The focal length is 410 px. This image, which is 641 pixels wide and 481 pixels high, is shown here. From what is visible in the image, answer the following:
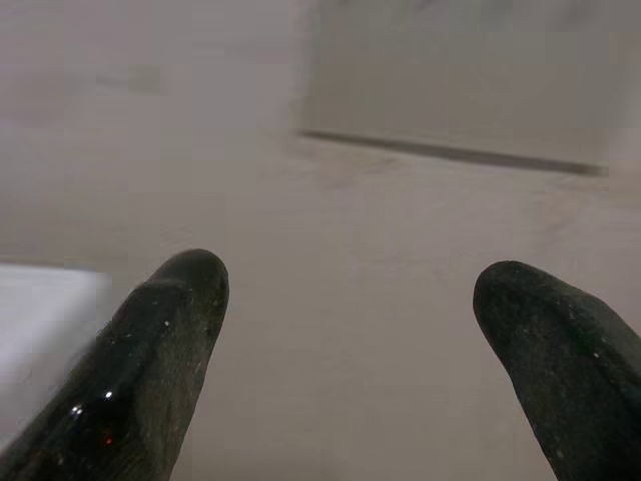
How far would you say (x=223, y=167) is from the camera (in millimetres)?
415

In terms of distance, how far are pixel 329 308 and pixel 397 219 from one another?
0.13 m

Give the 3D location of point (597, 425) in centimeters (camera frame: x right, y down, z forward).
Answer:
(4.2, 2.8, 6.3)

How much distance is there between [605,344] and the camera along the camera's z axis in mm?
64

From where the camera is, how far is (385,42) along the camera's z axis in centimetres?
35.8

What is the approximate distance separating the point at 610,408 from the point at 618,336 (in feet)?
0.04

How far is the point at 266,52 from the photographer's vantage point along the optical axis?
36.6cm

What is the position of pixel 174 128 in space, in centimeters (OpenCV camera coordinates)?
(-14.7, -10.9, 39.8)

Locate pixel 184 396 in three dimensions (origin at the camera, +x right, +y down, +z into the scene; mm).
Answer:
(-26, 29, 77)

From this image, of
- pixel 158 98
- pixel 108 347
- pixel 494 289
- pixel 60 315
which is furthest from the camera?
pixel 158 98

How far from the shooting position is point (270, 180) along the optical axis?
1.378 ft

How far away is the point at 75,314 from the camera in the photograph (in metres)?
0.32

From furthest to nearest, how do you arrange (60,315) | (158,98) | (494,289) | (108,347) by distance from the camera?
1. (158,98)
2. (60,315)
3. (494,289)
4. (108,347)

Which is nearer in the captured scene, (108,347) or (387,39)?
(108,347)

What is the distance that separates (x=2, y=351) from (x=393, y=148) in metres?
0.35

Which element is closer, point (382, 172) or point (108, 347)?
point (108, 347)

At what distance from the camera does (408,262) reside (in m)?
0.45

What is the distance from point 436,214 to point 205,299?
37.1 centimetres

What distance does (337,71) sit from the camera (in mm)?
371

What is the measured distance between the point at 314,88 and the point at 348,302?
23.5cm

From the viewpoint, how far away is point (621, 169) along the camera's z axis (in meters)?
0.40

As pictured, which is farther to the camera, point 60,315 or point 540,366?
point 60,315
